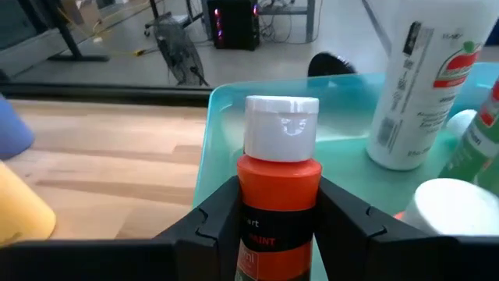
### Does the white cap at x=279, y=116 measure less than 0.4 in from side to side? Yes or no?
no

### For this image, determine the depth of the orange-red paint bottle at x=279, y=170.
3 in

